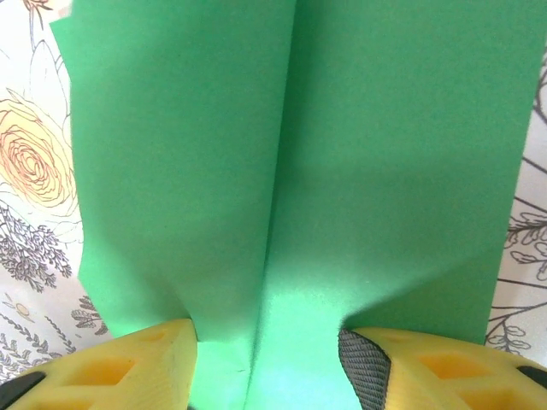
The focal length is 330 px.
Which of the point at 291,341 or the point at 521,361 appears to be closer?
the point at 521,361

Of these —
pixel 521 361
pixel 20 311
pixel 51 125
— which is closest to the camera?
pixel 521 361

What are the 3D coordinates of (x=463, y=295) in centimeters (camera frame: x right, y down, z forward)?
(4.1, 2.0, 7.2)

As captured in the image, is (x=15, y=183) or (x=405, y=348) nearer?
(x=405, y=348)

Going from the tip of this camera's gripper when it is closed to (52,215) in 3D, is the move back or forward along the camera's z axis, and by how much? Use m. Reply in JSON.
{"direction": "forward", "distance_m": 0.019}

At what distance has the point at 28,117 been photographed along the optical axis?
9.5cm

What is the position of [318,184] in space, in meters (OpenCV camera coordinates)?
(0.009, -0.004, 0.072)

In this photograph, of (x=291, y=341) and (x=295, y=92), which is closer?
(x=295, y=92)

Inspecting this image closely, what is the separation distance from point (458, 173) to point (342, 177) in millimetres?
22

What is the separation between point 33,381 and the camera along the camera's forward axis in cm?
5.9

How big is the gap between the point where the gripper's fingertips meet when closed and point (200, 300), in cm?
2.4

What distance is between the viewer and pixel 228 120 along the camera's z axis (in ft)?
0.230

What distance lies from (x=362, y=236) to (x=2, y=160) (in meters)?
0.116

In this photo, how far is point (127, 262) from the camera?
0.316 feet

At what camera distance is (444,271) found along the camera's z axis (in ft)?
0.233

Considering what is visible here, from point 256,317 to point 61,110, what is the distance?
0.257ft

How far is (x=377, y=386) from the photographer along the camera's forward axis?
3.07 inches

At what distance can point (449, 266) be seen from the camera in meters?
0.070

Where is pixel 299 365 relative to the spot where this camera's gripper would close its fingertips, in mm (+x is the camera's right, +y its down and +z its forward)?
(6, 13, 7)

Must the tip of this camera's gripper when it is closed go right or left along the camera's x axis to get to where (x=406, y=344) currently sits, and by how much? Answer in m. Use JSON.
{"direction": "right", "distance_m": 0.027}

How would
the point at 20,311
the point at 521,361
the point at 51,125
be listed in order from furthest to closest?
the point at 20,311 → the point at 51,125 → the point at 521,361

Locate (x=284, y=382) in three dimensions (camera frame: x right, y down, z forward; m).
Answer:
(0.003, 0.057, 0.107)

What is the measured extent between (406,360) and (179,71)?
74mm

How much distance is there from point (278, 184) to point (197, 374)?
76 millimetres

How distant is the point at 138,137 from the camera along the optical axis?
7.9 centimetres

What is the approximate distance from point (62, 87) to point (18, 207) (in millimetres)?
58

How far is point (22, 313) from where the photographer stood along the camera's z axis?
157mm
